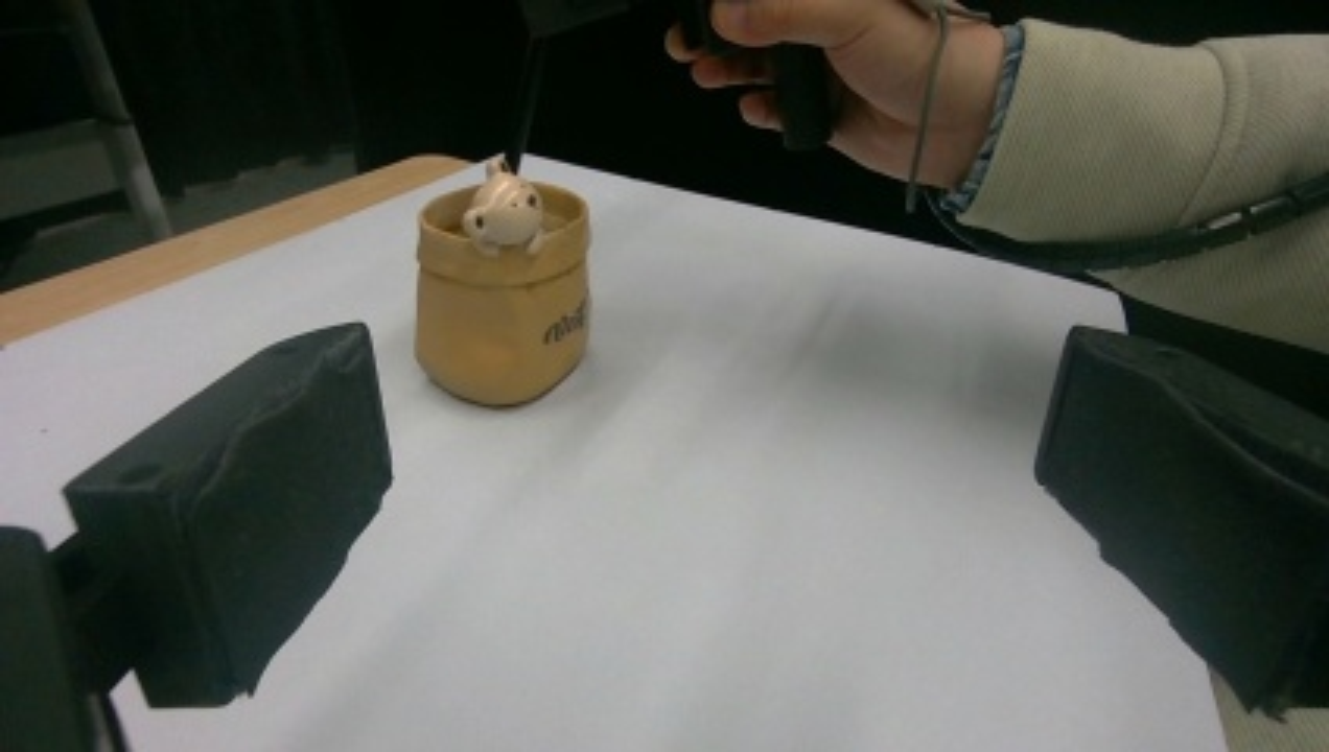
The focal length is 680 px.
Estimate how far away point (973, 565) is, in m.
0.25
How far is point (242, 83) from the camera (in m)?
2.12
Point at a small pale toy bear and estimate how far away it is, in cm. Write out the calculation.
Location: (506, 214)
Edges: (501, 158), (501, 245)
Apparent span = 245 - 158 = 87 px
True span: about 3.5 cm
Depth = focal length * true span / apparent span = 680 * 3.5 / 87 = 27.4 cm
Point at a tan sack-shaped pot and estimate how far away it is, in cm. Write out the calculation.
Location: (499, 296)
Edges: (418, 296), (587, 296)
Apparent span = 587 - 418 = 169 px
True span: about 7.4 cm
Depth = focal length * true span / apparent span = 680 * 7.4 / 169 = 29.8 cm
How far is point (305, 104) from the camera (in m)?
2.32
